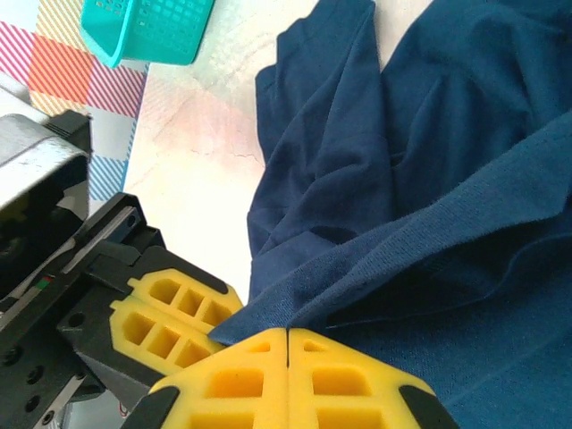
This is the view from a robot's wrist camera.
**Which one's nearer, the spot at pixel (273, 151) or the spot at pixel (109, 136)?**
The spot at pixel (273, 151).

**Which one's nearer, the spot at pixel (141, 119) or the spot at pixel (277, 199)?**
The spot at pixel (277, 199).

**Which one's nearer, the spot at pixel (264, 358) or the spot at pixel (275, 229)?**
The spot at pixel (264, 358).

**Depth reading at the spot at pixel (408, 200) (centimetres)? A rough figure will do.**
Roughly 22 centimeters.

